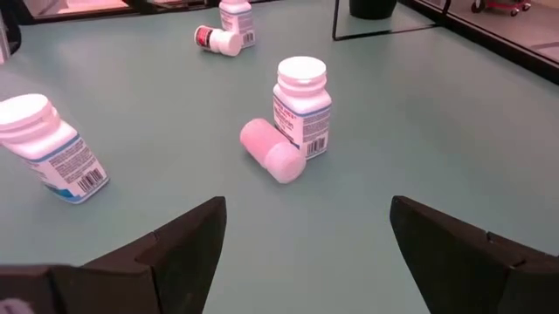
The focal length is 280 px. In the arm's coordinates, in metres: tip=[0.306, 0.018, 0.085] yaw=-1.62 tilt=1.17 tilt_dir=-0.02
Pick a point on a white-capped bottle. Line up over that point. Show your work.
White-capped bottle: pixel (239, 21)
Where the gripper would land: (307, 302)
Error right in the image: about -0.075 m
Error up in the image: about 0.377 m
Image right, in the arm's axes = (cos(yaw), sin(yaw)) = (cos(-1.62), sin(-1.62)) = (-0.049, -0.999)
Image up, in the arm's axes = (-sin(yaw), cos(yaw)) = (0.999, -0.049)
Move = error right * image right + error up * image up = -0.075 * (-0.049, -0.999) + 0.377 * (0.999, -0.049) = (0.380, 0.056) m
New position = tip + move = (0.306, 0.018) + (0.380, 0.056) = (0.686, 0.074) m
Distance to move = sqrt(0.380^2 + 0.056^2) = 0.384 m
Lined up already (within 0.02 m)? 0.384 >= 0.02, so no
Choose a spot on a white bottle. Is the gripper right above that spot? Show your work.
White bottle: pixel (39, 138)
Where the gripper would land: (307, 302)
Error right in the image: about -0.186 m
Error up in the image: about 0.089 m
Image right, in the arm's axes = (cos(yaw), sin(yaw)) = (cos(-1.62), sin(-1.62)) = (-0.049, -0.999)
Image up, in the arm's axes = (-sin(yaw), cos(yaw)) = (0.999, -0.049)
Move = error right * image right + error up * image up = -0.186 * (-0.049, -0.999) + 0.089 * (0.999, -0.049) = (0.098, 0.181) m
New position = tip + move = (0.306, 0.018) + (0.098, 0.181) = (0.404, 0.199) m
Distance to move = sqrt(0.098^2 + 0.181^2) = 0.206 m
Lined up (within 0.02 m)? 0.206 >= 0.02, so no
